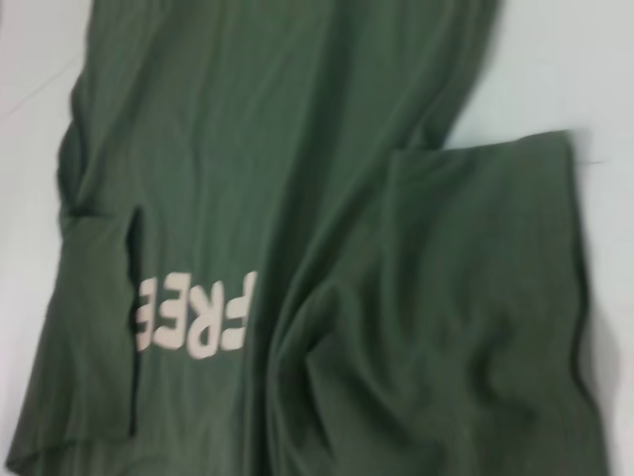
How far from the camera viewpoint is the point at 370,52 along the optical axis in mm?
345

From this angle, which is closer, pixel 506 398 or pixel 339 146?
pixel 506 398

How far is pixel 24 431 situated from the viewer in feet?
1.807

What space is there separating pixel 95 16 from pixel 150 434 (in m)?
0.446

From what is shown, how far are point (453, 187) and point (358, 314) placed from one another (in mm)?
80

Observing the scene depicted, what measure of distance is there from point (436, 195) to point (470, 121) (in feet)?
0.132

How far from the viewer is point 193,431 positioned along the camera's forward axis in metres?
0.395

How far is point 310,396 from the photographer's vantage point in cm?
32.6

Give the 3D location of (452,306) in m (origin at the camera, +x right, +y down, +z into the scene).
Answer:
(0.060, 0.030, 0.276)

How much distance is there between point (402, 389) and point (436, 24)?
0.613 feet

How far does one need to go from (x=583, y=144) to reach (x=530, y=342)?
0.085 m

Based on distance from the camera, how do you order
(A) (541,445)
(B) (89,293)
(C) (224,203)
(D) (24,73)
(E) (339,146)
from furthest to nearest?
1. (D) (24,73)
2. (B) (89,293)
3. (C) (224,203)
4. (E) (339,146)
5. (A) (541,445)

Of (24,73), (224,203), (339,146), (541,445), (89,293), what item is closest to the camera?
(541,445)

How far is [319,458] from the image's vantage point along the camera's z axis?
12.40 inches

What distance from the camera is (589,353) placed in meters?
0.236

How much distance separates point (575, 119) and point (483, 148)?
41mm

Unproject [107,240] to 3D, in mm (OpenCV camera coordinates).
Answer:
(-186, 0, 522)

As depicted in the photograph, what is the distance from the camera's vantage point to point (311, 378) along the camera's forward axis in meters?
0.327

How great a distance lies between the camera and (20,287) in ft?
2.258

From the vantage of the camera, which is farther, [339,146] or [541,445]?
[339,146]

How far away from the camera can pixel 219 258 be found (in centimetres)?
41.3

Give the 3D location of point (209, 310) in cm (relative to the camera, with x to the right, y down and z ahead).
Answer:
(-7.7, 4.8, 40.8)

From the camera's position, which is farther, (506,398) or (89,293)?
(89,293)
